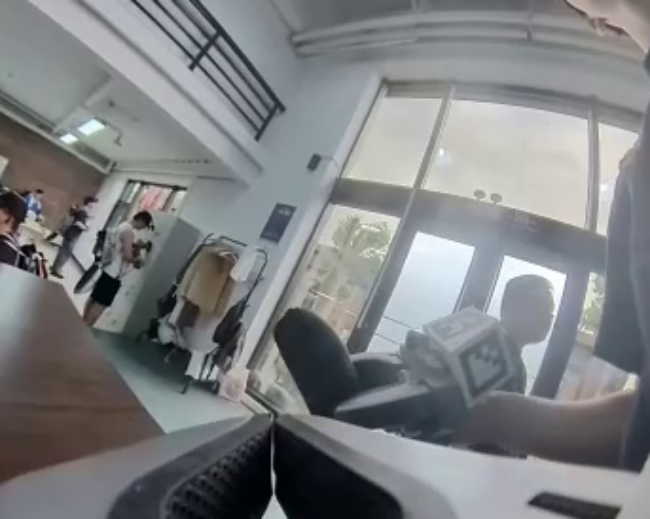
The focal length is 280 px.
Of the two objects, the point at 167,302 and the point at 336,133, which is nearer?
the point at 167,302

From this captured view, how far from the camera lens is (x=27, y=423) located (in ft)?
0.898

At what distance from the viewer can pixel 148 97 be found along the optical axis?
2.185 meters

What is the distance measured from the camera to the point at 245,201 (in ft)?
11.332

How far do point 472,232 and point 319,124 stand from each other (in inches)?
86.79

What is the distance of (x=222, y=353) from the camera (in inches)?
93.17

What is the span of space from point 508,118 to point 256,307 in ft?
11.392

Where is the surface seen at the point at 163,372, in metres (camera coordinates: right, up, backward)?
(-1.575, -1.139, -2.435)

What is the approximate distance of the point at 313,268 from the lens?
10.482 ft

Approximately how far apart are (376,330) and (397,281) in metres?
0.497

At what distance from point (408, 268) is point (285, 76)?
3.247 metres

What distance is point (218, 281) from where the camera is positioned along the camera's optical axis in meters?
2.919

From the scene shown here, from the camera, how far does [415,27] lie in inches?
118.31

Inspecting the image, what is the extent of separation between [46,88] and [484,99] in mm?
6230

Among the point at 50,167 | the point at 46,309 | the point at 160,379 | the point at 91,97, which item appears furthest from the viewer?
the point at 50,167

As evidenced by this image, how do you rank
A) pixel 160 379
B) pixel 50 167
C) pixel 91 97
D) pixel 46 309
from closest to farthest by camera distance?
pixel 46 309 → pixel 160 379 → pixel 91 97 → pixel 50 167

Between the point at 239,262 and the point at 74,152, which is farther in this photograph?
the point at 74,152

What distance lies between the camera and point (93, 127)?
308.3 cm

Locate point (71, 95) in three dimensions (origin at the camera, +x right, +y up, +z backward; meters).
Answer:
(-3.673, 2.589, -2.950)

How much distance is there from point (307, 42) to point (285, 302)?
3.740 metres

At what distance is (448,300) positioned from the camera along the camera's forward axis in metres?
2.484

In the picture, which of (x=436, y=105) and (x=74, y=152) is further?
(x=74, y=152)

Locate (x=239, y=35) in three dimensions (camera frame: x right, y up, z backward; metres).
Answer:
(-0.947, 2.855, -2.992)
